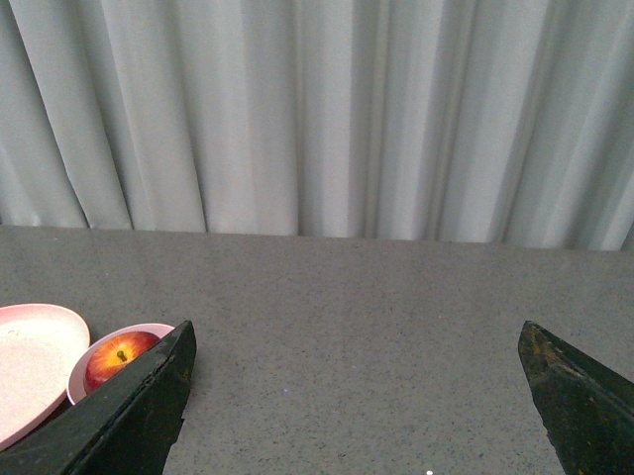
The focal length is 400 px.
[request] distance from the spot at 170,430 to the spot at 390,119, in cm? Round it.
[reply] From the spot at 170,430 to the spot at 390,119 it is 64cm.
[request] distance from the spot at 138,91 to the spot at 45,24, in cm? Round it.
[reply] From the spot at 138,91 to the spot at 45,24 it is 15cm.
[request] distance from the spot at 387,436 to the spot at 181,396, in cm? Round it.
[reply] From the spot at 387,436 to the spot at 181,396 it is 35cm.
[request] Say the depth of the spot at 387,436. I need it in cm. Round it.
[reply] The distance from the camera to the spot at 387,436 is 39cm.
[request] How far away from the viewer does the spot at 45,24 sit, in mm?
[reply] The spot at 45,24 appears at a camera distance of 564mm.
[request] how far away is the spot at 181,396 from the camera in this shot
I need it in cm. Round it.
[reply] The distance between the lens and the spot at 181,396 is 9cm.
